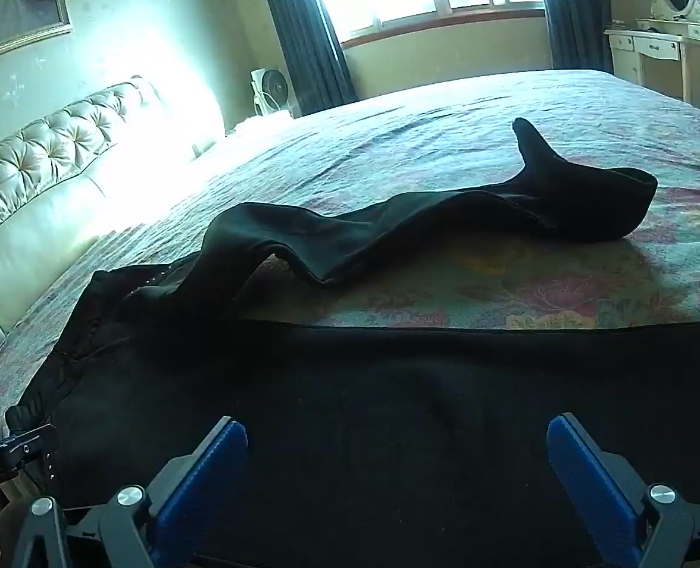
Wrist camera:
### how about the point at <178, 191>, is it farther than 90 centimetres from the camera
yes

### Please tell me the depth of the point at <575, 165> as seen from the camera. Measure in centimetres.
25.0 centimetres from the camera.

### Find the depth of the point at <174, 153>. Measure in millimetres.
Estimated at 1557 millimetres.

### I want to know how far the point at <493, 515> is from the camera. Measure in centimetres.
13.6 centimetres, roughly.

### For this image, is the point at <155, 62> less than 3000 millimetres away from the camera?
yes

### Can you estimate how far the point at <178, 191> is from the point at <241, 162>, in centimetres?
25.5 centimetres or so.

